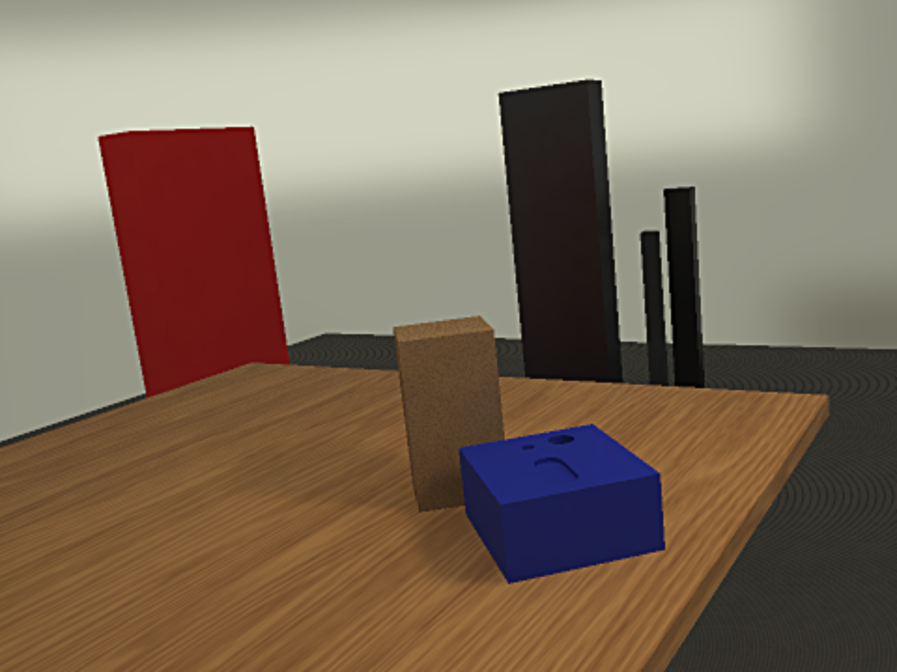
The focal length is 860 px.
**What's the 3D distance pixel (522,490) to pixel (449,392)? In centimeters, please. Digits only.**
17.3

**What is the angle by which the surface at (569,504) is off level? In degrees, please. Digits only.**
90

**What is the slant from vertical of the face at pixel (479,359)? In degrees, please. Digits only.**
0

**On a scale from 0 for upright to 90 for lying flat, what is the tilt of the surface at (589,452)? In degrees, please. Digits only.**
90

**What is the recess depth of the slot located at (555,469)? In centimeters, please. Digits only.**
0.5

